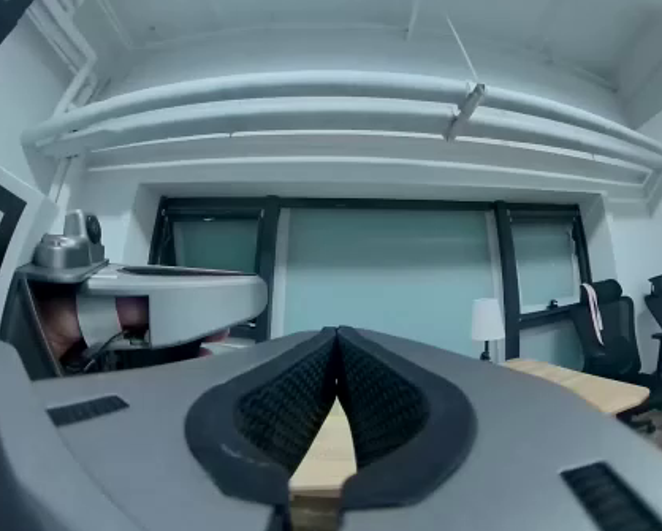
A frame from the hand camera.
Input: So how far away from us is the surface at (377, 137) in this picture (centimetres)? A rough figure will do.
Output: Roughly 119 centimetres.
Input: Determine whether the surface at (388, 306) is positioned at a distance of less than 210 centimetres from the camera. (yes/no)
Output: yes
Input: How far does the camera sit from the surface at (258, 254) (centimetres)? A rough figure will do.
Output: Looks like 155 centimetres.
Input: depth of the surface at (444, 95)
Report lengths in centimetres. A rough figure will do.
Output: Maybe 81 centimetres.
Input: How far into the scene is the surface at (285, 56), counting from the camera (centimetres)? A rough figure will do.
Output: Somewhere near 132 centimetres.
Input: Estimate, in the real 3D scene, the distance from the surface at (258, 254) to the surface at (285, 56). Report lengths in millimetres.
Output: Approximately 1469 millimetres.
